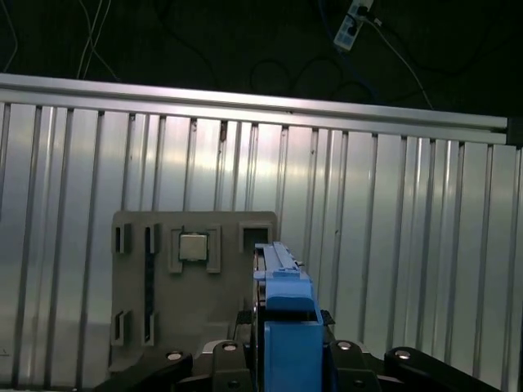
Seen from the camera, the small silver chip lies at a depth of 0.396 m.
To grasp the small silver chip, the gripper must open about 0.034 m.
